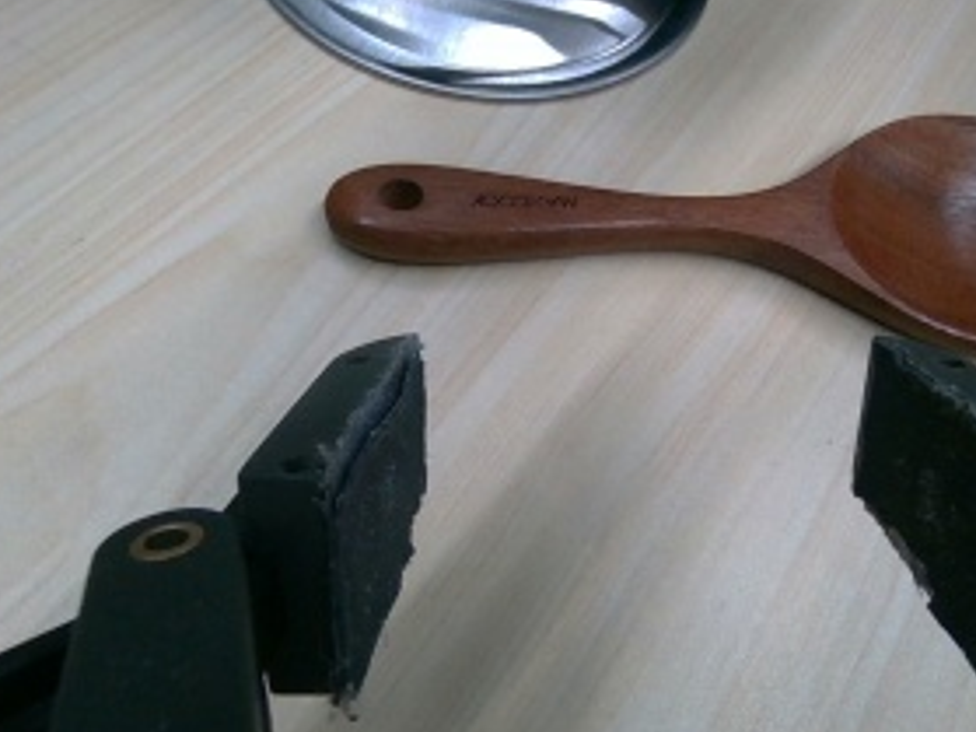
Printed on a clear overhead transparency and flipped over, which side of the spoon at [949, 229] would the handle at [411, 211] show up on, left or right?
Answer:
right
Suppose the spoon at [949, 229] and the handle at [411, 211] trade spots. Would the spoon at [949, 229] then be the one farther right in the image?
Answer:
no
